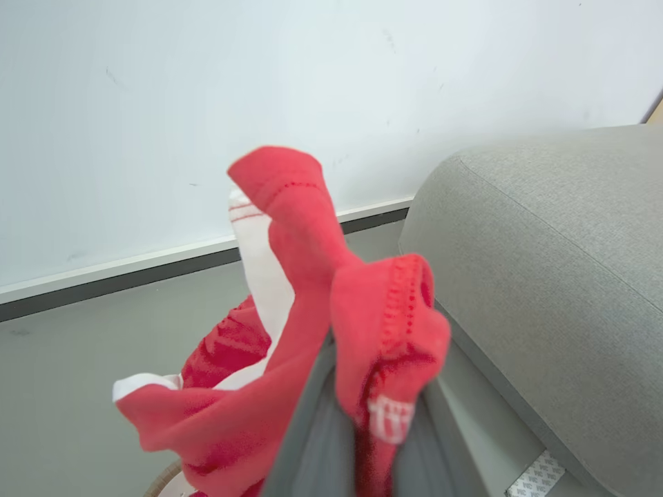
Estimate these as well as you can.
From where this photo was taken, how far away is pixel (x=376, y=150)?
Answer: About 0.756 m.
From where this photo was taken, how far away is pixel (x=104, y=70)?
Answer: About 0.456 m.
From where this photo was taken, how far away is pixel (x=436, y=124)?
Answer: About 0.788 m.
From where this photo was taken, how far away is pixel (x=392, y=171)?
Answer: About 0.822 m.
